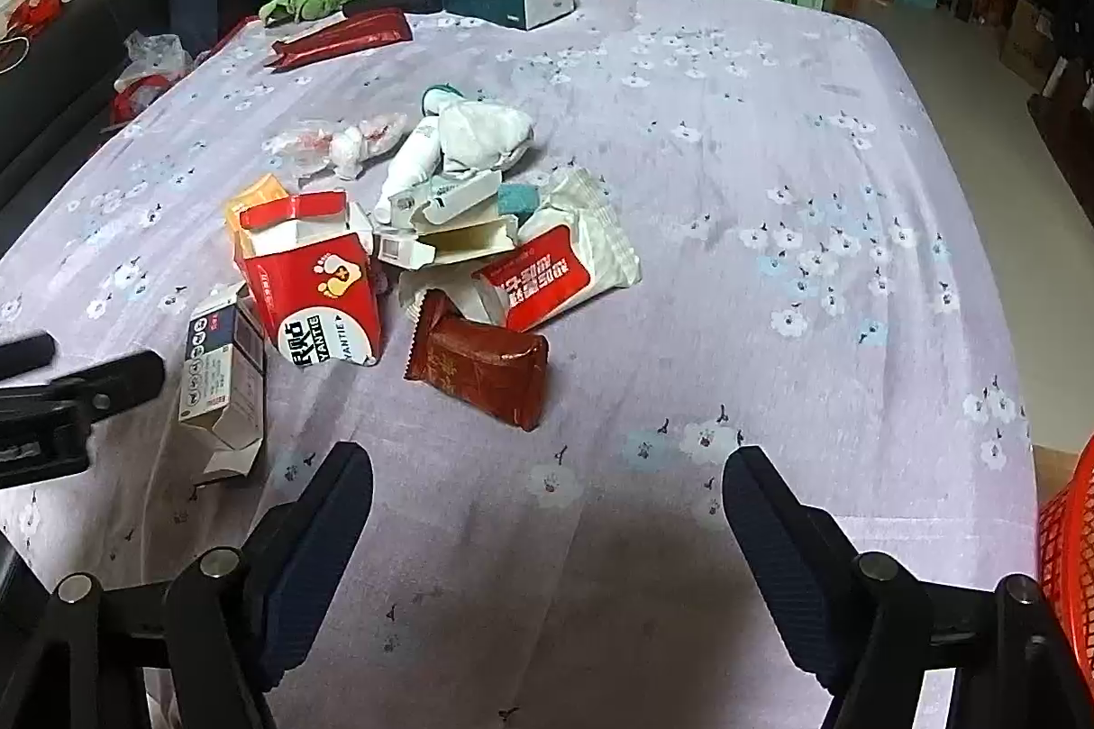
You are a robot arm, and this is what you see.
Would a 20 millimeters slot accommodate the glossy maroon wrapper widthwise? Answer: no
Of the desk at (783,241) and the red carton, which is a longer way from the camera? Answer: the desk
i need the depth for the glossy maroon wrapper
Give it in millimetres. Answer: ~240 millimeters
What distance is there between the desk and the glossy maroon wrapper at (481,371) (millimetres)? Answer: ~213 millimeters
